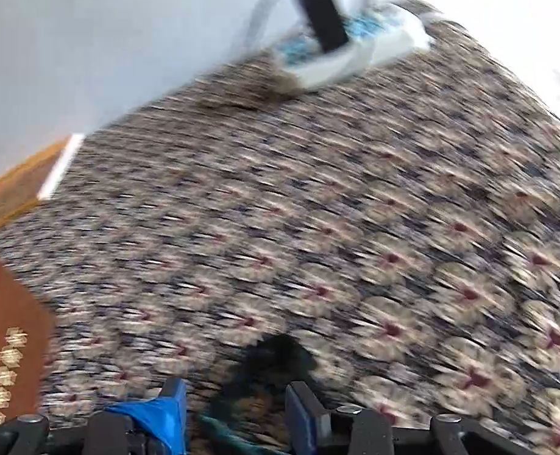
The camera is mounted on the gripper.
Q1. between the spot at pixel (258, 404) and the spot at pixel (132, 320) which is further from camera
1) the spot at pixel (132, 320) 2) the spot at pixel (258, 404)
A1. 1)

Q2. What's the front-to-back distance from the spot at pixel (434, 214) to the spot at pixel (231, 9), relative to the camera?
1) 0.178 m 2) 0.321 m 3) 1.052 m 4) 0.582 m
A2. 2)

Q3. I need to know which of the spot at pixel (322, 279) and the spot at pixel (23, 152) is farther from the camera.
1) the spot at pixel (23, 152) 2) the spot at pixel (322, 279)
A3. 1)

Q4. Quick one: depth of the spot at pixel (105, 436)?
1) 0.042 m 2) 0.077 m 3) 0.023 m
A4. 2)

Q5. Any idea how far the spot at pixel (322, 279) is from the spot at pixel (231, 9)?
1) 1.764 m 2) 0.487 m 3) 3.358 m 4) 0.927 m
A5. 2)

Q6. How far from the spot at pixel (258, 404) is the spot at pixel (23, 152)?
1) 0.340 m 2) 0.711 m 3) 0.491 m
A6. 2)

